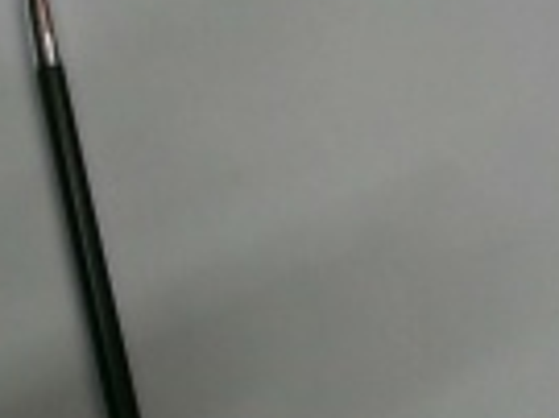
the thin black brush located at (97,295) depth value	17.4 cm
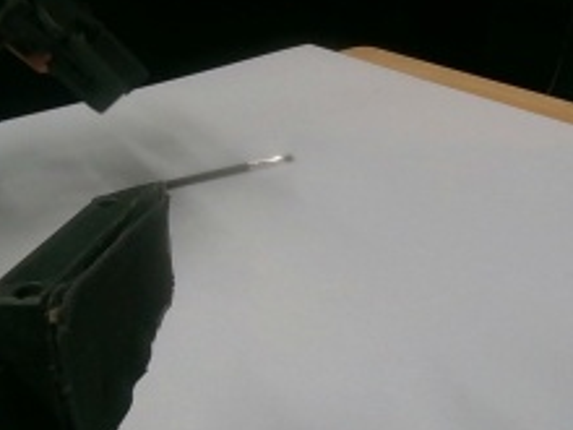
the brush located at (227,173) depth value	43.6 cm
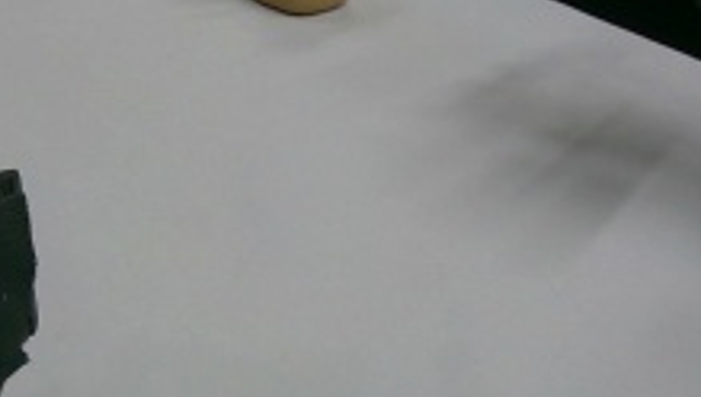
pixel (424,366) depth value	23.9 cm
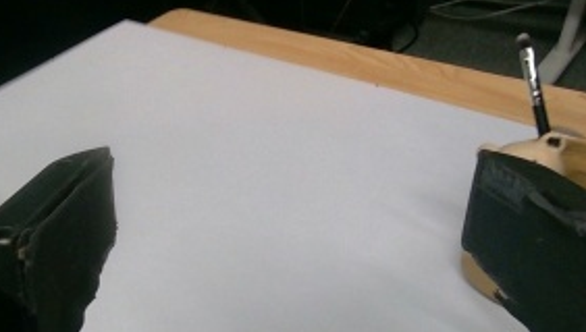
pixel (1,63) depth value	101.7 cm
